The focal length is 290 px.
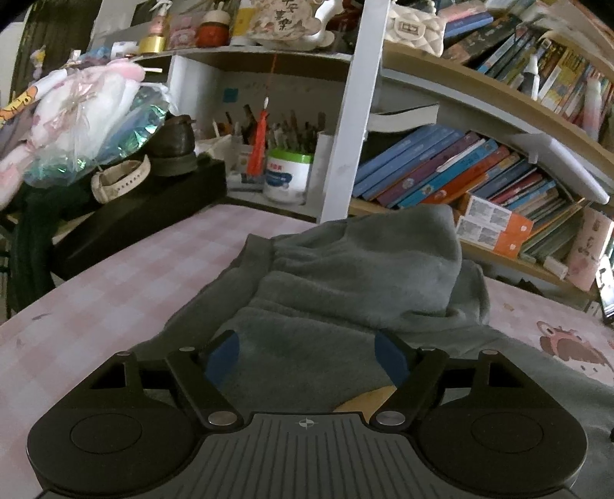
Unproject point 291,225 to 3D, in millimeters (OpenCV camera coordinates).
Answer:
(-24, -60, 441)

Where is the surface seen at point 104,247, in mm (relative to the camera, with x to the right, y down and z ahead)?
(-234, -20, 271)

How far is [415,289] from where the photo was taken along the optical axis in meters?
0.239

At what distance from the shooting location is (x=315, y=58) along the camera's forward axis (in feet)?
1.404

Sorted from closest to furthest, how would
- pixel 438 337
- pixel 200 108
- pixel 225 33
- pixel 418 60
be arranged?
pixel 438 337 < pixel 418 60 < pixel 225 33 < pixel 200 108

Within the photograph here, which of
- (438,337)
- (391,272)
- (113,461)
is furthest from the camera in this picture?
(391,272)

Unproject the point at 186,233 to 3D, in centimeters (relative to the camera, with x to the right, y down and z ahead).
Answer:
(-15.6, -4.0, 34.9)

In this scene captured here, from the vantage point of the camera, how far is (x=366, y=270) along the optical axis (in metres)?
0.241

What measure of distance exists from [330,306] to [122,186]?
31.7 centimetres

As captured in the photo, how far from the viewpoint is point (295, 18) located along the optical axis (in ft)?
1.092

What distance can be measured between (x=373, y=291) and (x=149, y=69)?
0.489 m

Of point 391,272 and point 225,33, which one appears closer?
point 391,272

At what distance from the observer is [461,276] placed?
1.023 ft

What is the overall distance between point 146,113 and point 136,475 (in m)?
0.400

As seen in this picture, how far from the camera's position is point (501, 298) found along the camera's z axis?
14.44 inches

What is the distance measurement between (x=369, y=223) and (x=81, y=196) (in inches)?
14.48

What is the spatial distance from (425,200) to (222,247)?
0.372m

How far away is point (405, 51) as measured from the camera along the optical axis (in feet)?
1.133

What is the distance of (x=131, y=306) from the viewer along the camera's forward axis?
0.202 metres

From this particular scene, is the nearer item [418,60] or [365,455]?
[365,455]

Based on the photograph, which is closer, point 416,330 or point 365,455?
point 365,455

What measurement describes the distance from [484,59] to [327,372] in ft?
1.959

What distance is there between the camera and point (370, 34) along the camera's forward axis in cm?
32.7
